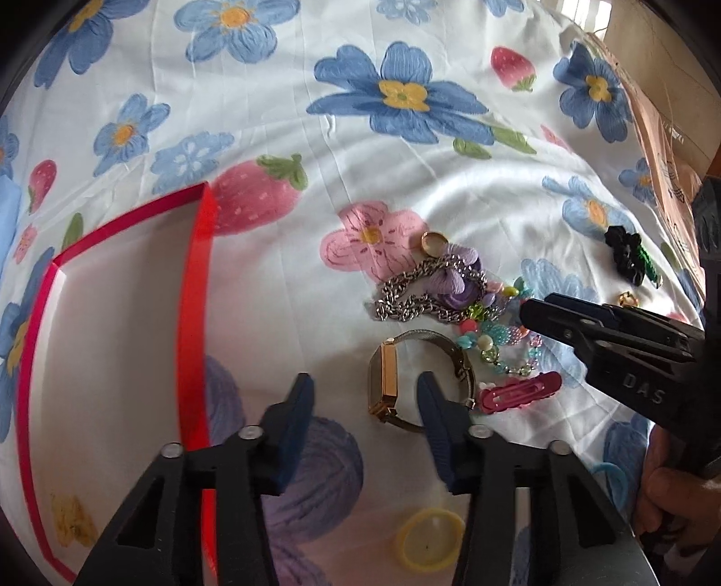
From the lens, the pink clip at <518, 392> is about 14.1 centimetres away.
The gold watch at <388, 383> is at a depth of 12.4 centimetres.
Seen from the camera, the spot at <306, 111> lies at a depth of 29.5 centimetres.
By my estimate, the spot at <451, 266> is 18.0 centimetres from the camera.
Comparing how far the spot at <261, 240> and the spot at <483, 469> are from the camera, the nearer is the spot at <483, 469>.
The camera sees the spot at <207, 318> at a depth of 14.9 centimetres.
The range from the camera to the spot at <453, 330> is 16.7 centimetres.
